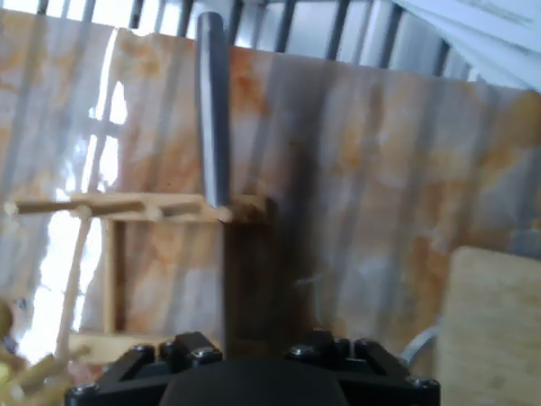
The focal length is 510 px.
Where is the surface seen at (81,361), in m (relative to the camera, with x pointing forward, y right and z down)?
(0.401, -0.148, 0.124)

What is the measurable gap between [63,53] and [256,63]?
0.518ft

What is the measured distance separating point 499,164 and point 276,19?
0.197 m

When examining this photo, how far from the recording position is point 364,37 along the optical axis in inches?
15.06

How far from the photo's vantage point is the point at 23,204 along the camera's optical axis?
30.9 centimetres

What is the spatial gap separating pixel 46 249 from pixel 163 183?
0.371 feet

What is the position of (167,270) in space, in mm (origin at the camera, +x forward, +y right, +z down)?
(404, -82, 53)

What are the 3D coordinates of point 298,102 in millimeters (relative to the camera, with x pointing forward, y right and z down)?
(389, 21, -77)

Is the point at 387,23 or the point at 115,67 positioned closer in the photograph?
the point at 387,23

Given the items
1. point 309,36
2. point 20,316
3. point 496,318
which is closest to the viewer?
point 496,318

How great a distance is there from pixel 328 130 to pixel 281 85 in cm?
5.0

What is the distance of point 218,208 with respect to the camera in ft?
0.981

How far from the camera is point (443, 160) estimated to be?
37.7 cm

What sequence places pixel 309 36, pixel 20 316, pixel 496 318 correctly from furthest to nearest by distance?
pixel 20 316, pixel 309 36, pixel 496 318

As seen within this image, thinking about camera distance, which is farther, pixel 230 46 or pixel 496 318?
pixel 230 46

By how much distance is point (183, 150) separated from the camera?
0.400 meters

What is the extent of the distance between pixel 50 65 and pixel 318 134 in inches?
8.85

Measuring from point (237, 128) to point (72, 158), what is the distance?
0.451ft

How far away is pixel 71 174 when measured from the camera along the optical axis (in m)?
0.412

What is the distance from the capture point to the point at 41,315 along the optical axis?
0.418m

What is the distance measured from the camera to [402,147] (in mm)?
380

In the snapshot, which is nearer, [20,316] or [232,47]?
[232,47]

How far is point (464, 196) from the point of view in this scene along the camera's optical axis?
37.6cm
